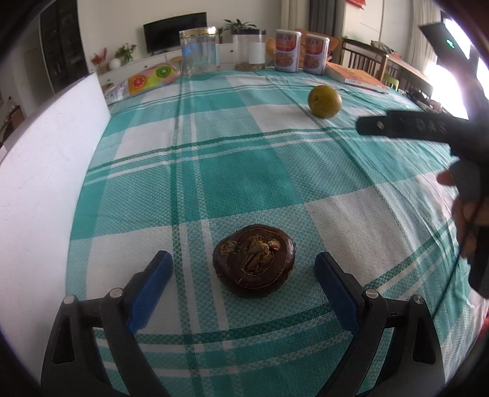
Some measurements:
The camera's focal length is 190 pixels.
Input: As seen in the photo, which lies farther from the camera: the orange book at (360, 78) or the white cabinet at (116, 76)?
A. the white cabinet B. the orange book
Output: A
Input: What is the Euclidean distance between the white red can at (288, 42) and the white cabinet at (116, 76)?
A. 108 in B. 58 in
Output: A
